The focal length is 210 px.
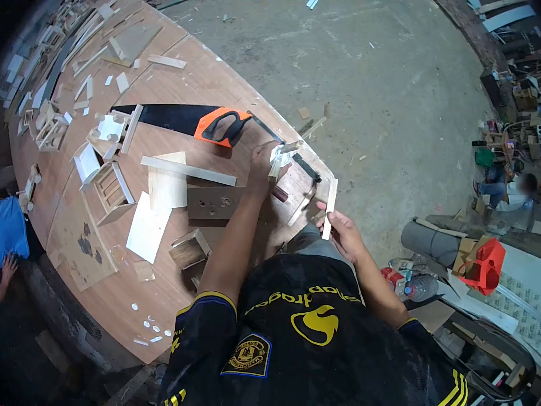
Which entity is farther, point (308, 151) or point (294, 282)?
point (308, 151)

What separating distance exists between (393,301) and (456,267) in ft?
3.649

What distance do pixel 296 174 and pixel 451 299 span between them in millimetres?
2206

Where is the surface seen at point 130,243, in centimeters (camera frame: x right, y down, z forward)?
(-49.5, 13.6, 60.3)

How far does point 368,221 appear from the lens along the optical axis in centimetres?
152.8

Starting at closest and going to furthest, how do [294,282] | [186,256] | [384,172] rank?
[294,282] → [186,256] → [384,172]

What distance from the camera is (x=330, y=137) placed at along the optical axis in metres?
1.430

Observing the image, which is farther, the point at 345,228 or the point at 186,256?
the point at 186,256

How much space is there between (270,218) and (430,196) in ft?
5.900

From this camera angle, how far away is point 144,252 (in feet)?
2.001

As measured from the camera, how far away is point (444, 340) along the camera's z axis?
54.05 inches

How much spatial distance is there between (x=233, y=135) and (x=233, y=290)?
426 millimetres

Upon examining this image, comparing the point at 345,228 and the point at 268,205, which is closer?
the point at 345,228

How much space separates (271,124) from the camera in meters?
0.609

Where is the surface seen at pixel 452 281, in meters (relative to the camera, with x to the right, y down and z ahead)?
(1.840, 0.790, 1.391)

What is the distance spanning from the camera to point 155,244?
610 millimetres

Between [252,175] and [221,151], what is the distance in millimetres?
166

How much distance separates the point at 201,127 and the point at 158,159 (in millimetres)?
171

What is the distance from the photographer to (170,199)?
1.953 feet

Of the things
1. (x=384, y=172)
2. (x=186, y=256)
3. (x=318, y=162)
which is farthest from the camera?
(x=384, y=172)

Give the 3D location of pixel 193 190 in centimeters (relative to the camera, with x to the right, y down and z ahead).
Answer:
(-23.4, -3.9, 60.1)

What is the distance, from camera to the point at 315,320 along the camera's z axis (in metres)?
0.278

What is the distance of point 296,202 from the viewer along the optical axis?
0.642 meters
